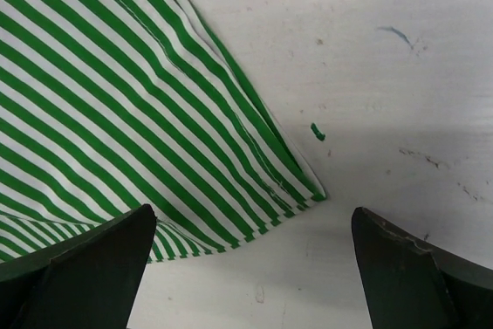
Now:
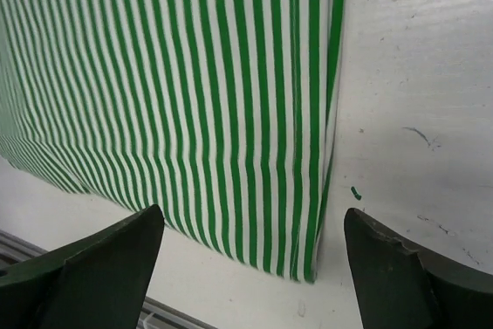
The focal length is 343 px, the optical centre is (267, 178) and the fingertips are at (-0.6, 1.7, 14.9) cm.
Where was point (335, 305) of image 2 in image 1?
[301, 283]
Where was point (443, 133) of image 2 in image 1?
[430, 27]
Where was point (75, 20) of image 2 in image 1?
out of view
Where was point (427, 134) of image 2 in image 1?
[408, 33]
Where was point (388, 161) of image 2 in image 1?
[358, 80]
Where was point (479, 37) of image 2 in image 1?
out of view
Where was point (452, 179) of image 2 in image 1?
[443, 92]
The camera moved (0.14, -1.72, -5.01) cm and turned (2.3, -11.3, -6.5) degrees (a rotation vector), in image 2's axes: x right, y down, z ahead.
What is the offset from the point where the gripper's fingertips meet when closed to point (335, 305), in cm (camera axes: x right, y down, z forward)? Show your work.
In image 1: (301, 283)
Lens distortion: small
With the camera's turn undone = (301, 283) rotated by (-2.3, 11.3, 6.5) degrees = (359, 310)
Shift in x = 359 - 335 = 24 px
Pixels from centre = 359 - 267 = 92 px
Depth = (focal length · move right - pixels from centre · move ahead) / shift = (343 · 0.14 - 92 · (-5.01)) / 24 = (48.02 - (-460.92)) / 24 = 508.94 / 24 = 21.2 cm
Right of the camera ≈ 4.2 cm
Down from the camera ≈ 8.0 cm
Offset = (right, down, depth) - fingertips = (4.2, 8.0, 21.2) - (-0.6, 1.7, 14.9) = (4.8, 6.3, 6.3) cm
Would closing now pinch that exact spot? no
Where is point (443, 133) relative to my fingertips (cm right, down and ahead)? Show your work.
In image 1: (430, 27)
Lens distortion: small
With the camera's turn undone = (430, 27) rotated by (-2.3, 11.3, 6.5) degrees = (537, 50)
Shift in x = 537 - 443 = 94 px
Pixels from centre = 537 - 267 = 270 px
Depth = (focal length · move right - pixels from centre · move ahead) / shift = (343 · 0.14 - 270 · (-5.01)) / 94 = (48.02 - (-1352.7)) / 94 = 1400.72 / 94 = 14.9 cm
Right of the camera = (x - centre x) · depth / focal length = (443 - 267) · 14.9 / 343 = 7.6 cm
Down from the camera = (y - centre y) · depth / focal length = (133 - 178) · 14.9 / 343 = -2.0 cm
Offset = (right, down, depth) - fingertips = (7.6, -2.0, 14.9) - (-0.6, 1.7, 14.9) = (8.2, -3.7, 0.0) cm
Would closing now pinch that exact spot? no
